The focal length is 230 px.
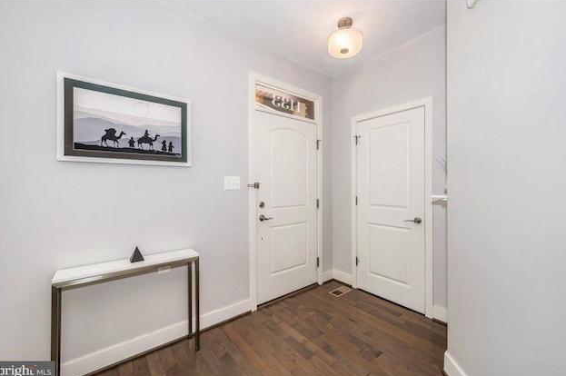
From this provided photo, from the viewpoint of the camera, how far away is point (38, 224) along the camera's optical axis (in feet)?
4.82

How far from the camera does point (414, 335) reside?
2018mm

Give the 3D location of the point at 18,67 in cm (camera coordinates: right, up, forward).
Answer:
(-160, 73, 141)

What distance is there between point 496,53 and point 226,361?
8.33 feet

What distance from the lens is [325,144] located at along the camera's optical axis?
3190mm

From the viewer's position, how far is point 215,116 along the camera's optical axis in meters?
2.21

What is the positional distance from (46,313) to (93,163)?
1000 mm

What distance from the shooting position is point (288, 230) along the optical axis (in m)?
2.78

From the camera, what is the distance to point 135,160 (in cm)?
177

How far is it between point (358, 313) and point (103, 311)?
2215 millimetres

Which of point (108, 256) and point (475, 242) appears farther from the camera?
point (108, 256)

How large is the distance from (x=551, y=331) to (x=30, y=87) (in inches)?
115

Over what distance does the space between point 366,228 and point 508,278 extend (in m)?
1.76

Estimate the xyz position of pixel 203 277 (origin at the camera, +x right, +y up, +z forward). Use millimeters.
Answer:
(-721, -816, 2122)

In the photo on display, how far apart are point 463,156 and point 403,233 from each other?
51.2 inches

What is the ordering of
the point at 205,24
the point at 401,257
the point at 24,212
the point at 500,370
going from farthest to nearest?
the point at 401,257 > the point at 205,24 > the point at 24,212 > the point at 500,370

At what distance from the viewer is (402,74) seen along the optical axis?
2.53 m

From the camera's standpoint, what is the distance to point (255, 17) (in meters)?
2.10

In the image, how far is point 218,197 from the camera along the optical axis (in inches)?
87.5

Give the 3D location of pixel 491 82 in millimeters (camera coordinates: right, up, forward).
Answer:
(1096, 558, 1224)

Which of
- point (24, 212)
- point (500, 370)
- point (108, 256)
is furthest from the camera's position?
point (108, 256)

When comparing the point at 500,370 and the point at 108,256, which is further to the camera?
the point at 108,256

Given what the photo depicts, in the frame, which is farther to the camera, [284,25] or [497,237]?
[284,25]
